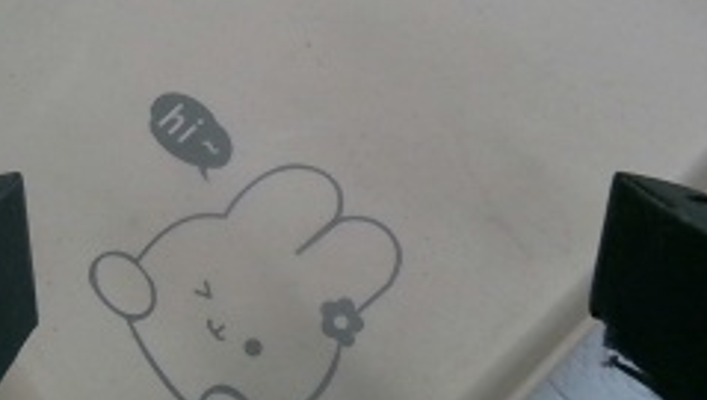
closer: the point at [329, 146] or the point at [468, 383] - the point at [468, 383]
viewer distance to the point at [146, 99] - 19 cm
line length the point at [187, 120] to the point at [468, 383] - 11 cm
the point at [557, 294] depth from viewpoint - 18 cm
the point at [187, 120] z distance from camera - 19 cm
